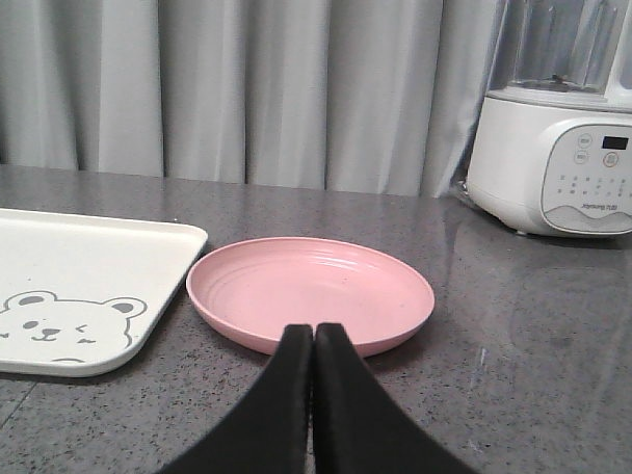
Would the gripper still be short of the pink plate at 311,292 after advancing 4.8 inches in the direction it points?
yes
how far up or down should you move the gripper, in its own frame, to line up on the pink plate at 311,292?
down by 5.4 inches
